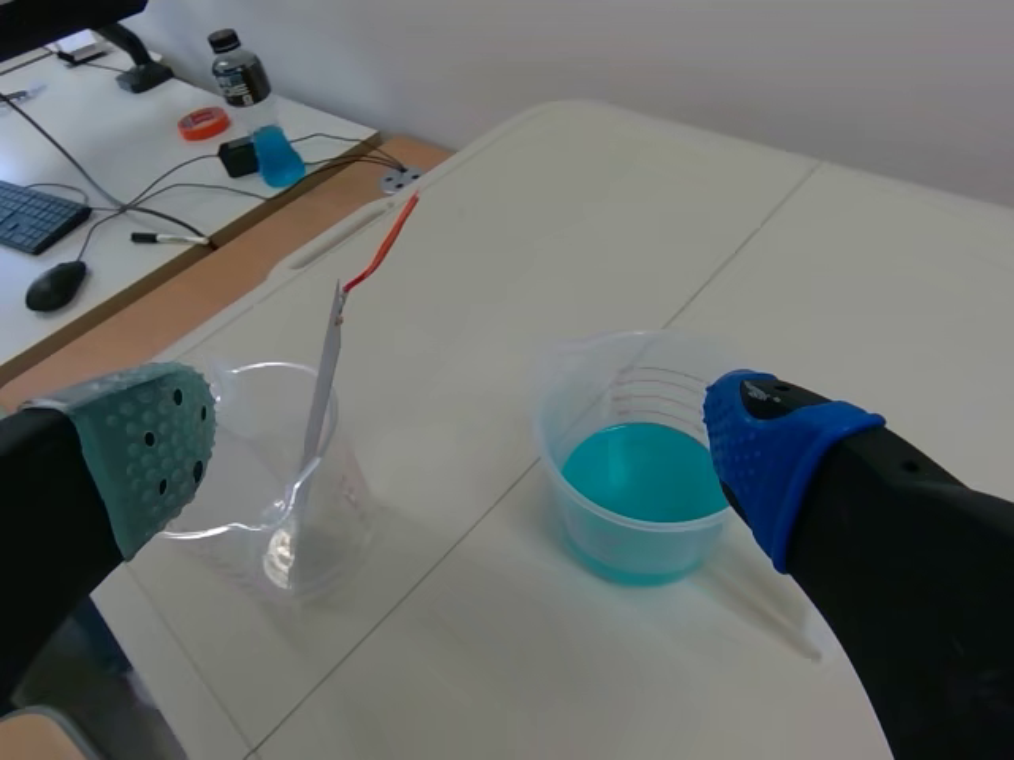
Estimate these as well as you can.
- Of the two, the keyboard and the mouse, which one is farther back? Return JSON.
- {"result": "keyboard"}
- So how far away from us is the small bottle in this picture in cm? Return JSON.
- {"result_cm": 83.9}
